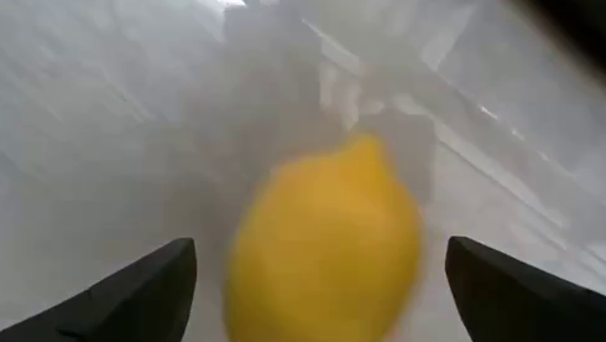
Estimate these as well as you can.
Depth reading at the point at x=505, y=6?
1. 30 mm
2. 15 mm
3. 62 mm
4. 128 mm
4. 128 mm
How far is the yellow lemon at x=324, y=260 from me, looking through this camera?
1. 994 mm
2. 479 mm
3. 111 mm
4. 231 mm
3. 111 mm
Check: the point at x=317, y=4 nearer than 75 mm to camera?
1. Yes
2. No
2. No
camera to the point at x=387, y=24 distance pls
1. 51 mm
2. 80 mm
3. 126 mm
3. 126 mm
I'm trying to figure out if the point at x=218, y=109 or the point at x=440, y=262 is closer to the camera. Which?
1. the point at x=440, y=262
2. the point at x=218, y=109
2. the point at x=218, y=109
Tell me how far it is between the yellow lemon at x=324, y=260 and the point at x=218, y=109.
1. 57 mm
2. 22 mm
3. 14 mm
4. 36 mm
1. 57 mm
